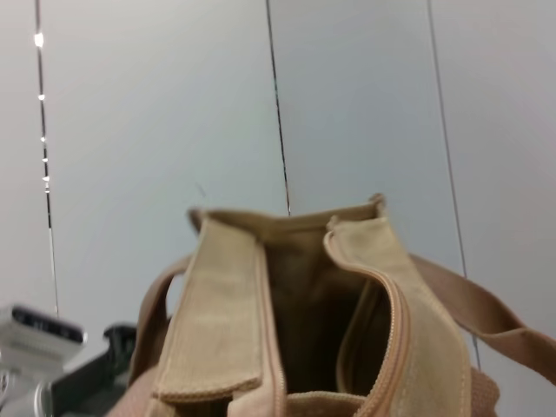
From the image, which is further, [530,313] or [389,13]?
[389,13]

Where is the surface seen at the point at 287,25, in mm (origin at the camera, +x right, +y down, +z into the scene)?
(6, -325, 932)

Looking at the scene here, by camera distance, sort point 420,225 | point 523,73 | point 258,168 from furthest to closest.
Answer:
point 258,168 → point 420,225 → point 523,73

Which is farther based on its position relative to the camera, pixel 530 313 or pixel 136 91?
pixel 136 91

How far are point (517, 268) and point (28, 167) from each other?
2.172 ft

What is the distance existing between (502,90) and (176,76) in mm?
511

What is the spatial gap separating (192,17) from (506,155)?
0.566 metres

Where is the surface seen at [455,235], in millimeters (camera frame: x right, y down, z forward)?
(223, 33, 685)

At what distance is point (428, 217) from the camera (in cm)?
71.9

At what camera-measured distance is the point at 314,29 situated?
2.898 ft

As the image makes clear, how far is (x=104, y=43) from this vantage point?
0.826 meters

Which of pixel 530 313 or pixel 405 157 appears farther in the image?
pixel 405 157

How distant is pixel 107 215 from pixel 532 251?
588mm

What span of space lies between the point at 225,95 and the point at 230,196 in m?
0.177

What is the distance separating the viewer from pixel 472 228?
66.5cm

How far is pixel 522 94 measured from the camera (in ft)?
1.976

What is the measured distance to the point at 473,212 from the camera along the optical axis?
0.662 metres

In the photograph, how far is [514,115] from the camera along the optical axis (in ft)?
2.003

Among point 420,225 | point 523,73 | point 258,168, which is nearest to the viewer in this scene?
point 523,73

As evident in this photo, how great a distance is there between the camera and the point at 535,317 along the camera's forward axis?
0.597 m

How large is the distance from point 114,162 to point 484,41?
0.549 meters

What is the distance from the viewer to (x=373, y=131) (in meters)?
0.792

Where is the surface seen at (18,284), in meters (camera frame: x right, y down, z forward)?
(-0.370, 0.104, 0.741)
